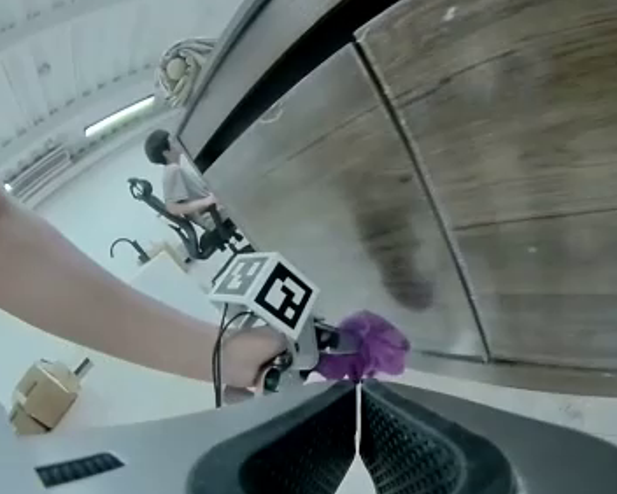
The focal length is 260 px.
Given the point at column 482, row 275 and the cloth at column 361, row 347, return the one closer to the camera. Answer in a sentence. The point at column 482, row 275 is closer.
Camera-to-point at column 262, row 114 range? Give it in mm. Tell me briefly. 294 mm.
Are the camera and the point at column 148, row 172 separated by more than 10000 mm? no
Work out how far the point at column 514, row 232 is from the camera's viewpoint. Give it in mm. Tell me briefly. 192 mm.
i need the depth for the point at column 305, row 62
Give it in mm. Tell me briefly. Approximately 219 mm.
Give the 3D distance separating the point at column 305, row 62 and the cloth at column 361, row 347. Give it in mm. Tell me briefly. Approximately 345 mm.
